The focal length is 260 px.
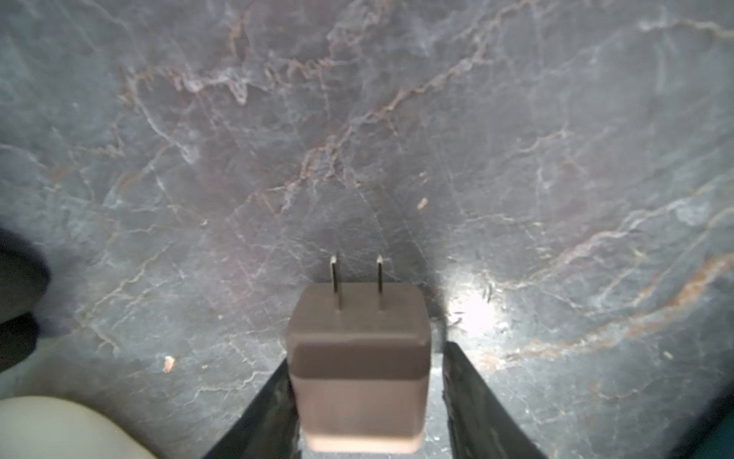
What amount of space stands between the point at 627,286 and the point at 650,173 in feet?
0.12

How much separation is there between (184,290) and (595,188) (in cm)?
14.2

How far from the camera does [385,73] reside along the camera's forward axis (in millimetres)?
71

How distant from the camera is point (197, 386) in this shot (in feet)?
0.35

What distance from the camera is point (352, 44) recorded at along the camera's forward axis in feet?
0.23

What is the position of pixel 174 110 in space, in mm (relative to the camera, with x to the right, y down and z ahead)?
(-58, -32, 76)

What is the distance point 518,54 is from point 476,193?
0.04m

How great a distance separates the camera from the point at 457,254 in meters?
0.09

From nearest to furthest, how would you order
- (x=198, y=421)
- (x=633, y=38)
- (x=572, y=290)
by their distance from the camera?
1. (x=633, y=38)
2. (x=572, y=290)
3. (x=198, y=421)

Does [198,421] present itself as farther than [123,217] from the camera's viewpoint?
Yes

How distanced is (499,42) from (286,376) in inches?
4.22

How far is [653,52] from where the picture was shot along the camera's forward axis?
0.07m

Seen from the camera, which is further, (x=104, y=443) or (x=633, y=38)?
(x=104, y=443)

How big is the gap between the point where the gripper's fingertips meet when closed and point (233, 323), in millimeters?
54

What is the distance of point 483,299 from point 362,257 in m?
0.04

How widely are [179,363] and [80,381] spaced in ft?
0.16

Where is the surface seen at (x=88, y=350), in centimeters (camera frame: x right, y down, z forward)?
(-11.5, 4.8, 10.5)

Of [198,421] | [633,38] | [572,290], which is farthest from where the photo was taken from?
[198,421]

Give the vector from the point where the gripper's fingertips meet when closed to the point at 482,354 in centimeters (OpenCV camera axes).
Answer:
(4.3, -0.4, 0.3)

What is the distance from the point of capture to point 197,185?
0.270 ft

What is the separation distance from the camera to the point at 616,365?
0.319 feet

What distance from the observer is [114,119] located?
77mm

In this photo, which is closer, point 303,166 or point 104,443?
point 303,166

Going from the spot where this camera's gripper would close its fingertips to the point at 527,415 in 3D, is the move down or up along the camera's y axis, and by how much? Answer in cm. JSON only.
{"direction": "down", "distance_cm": 2.4}

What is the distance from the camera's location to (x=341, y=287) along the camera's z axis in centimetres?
8.8

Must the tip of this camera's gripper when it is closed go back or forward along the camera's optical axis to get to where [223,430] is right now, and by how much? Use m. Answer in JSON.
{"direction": "forward", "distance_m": 0.020}

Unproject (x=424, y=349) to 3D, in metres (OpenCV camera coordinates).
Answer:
(0.015, 0.031, 0.068)
